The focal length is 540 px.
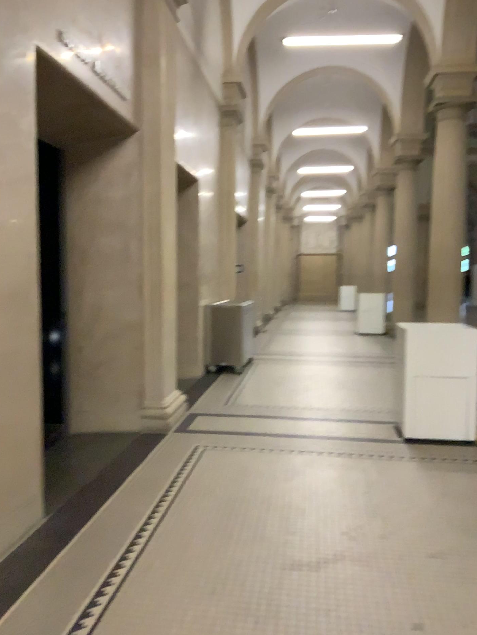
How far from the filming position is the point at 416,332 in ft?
14.7

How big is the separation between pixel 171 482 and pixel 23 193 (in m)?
2.15

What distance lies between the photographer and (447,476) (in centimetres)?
398

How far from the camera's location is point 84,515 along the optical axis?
3.32 meters

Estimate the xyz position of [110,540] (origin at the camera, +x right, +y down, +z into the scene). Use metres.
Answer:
(-0.71, 1.23, 3.01)

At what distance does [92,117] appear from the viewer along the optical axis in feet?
13.8

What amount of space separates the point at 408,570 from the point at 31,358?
2288 mm

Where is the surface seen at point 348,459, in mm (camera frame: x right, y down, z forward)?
(879, 1138, 4360)

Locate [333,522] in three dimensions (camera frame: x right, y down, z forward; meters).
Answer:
(0.56, 1.22, 3.22)

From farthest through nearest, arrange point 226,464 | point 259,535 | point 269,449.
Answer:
point 269,449 > point 226,464 > point 259,535

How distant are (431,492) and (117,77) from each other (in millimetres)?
3881

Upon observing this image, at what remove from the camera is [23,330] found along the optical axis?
9.82 ft

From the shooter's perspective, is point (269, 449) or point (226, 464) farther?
point (269, 449)

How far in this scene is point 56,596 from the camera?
248 cm

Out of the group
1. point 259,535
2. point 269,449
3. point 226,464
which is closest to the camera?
point 259,535

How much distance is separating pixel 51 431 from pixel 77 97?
2.78 metres

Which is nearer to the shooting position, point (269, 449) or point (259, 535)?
point (259, 535)

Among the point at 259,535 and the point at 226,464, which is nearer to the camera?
the point at 259,535

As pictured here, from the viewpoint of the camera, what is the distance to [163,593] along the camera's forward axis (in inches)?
98.9

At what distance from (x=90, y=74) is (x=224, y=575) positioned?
3276 mm

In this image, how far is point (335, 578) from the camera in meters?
2.63

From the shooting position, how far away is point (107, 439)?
192 inches

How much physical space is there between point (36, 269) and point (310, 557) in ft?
7.14
